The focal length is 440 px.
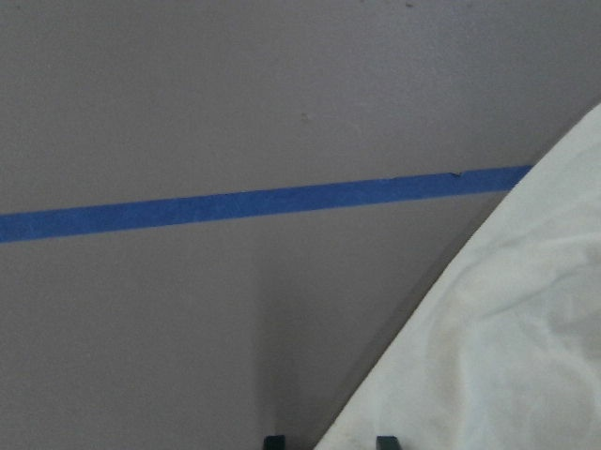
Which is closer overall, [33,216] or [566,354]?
[33,216]

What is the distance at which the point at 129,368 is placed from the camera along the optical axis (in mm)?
154

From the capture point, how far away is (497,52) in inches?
7.68

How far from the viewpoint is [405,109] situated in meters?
0.184

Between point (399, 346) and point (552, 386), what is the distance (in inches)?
2.61

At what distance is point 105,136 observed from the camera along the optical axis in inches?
6.42

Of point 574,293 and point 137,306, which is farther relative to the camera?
point 574,293

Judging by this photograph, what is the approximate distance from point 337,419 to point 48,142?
146mm

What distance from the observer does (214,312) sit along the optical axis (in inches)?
6.35

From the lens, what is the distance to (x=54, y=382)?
0.492 feet

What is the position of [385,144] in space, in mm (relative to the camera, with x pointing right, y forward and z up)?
(35, 181, 34)

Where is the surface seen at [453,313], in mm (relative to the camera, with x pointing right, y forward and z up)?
(59, 170, -34)

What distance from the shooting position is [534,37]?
0.199 m

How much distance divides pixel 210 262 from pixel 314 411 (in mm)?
68

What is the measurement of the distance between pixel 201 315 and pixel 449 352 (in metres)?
0.095

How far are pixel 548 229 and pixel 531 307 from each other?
0.034 meters

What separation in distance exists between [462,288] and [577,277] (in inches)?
1.98

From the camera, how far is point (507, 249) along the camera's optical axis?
0.584 feet

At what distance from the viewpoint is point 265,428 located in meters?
0.159

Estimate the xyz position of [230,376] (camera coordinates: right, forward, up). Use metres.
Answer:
(-0.026, 0.159, -0.054)

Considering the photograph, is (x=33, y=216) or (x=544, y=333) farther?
(x=544, y=333)
